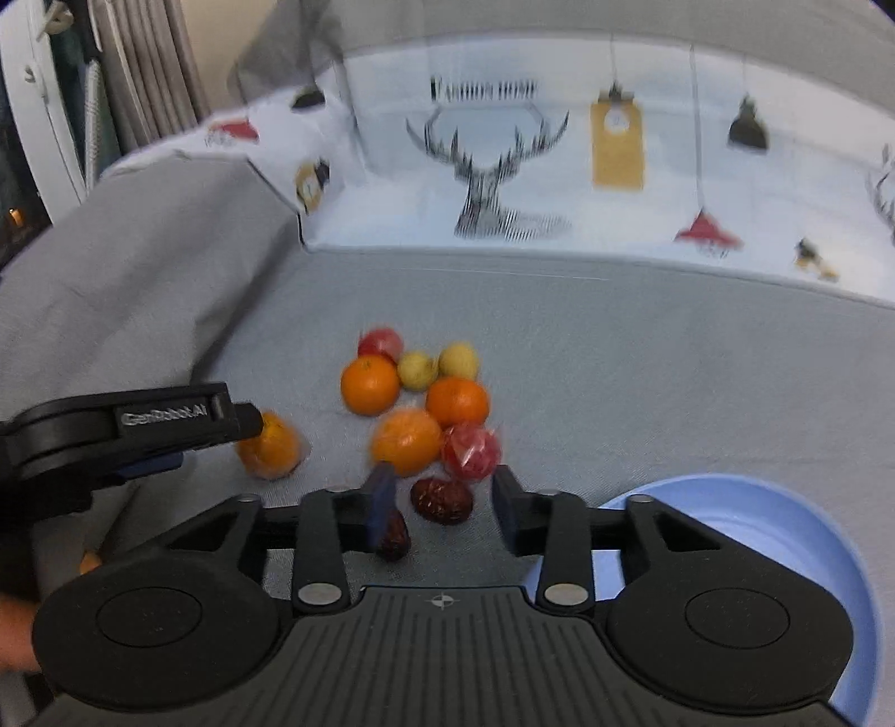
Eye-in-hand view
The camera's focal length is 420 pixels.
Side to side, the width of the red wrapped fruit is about 0.030 m.
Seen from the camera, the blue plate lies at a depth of 0.150 m.
